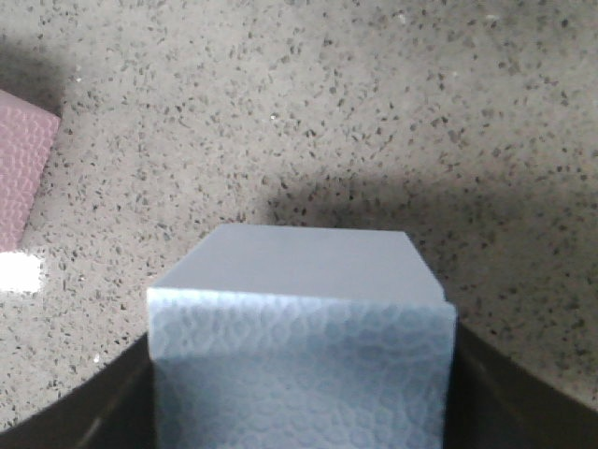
**Find the depth of point (235, 124).**
17.1 centimetres

**Is point (391, 135) in excess of 37 centimetres from the lens?**
No

**What is the distance between point (128, 175) and point (307, 292), measured point to point?**
11.7 centimetres

**Estimate the distance between the camera and point (128, 175).**
18.1 centimetres

**What is the distance between the camera and point (171, 423)?**
9.1 centimetres

